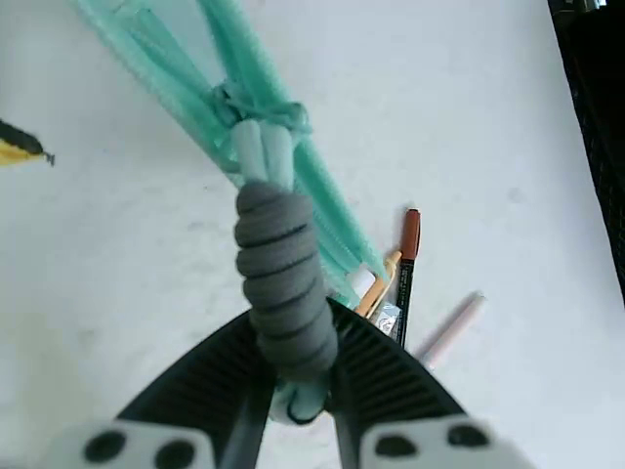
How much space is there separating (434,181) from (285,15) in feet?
0.57

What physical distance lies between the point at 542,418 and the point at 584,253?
159 millimetres

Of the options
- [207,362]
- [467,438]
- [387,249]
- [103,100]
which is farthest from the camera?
[387,249]

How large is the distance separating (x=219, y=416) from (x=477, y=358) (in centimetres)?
33.5

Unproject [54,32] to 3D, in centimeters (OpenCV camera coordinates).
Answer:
(-16.6, -12.5, 27.2)

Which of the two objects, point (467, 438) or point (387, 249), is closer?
point (467, 438)

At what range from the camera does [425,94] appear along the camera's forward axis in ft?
1.21

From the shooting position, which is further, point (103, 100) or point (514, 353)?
point (514, 353)

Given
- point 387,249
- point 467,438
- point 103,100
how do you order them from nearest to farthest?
point 467,438 → point 103,100 → point 387,249

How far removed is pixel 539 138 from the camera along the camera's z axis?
16.20 inches

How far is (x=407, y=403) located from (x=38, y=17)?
1.025 feet

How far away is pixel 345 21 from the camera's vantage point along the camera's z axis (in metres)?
0.34

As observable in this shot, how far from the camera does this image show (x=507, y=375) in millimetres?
386

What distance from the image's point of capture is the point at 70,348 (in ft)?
0.88

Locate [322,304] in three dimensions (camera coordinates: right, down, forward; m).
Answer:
(0.000, 0.017, 0.108)

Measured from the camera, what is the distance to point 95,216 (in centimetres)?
27.5

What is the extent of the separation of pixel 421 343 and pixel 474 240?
3.91 inches

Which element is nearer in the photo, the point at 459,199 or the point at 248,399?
the point at 248,399

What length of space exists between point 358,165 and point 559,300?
234mm

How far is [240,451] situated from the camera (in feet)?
0.29

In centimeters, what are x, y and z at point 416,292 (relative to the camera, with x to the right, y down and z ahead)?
(7.6, 4.7, 35.6)

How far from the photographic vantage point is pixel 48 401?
10.29 inches

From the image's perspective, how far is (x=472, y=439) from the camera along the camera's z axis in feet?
0.25
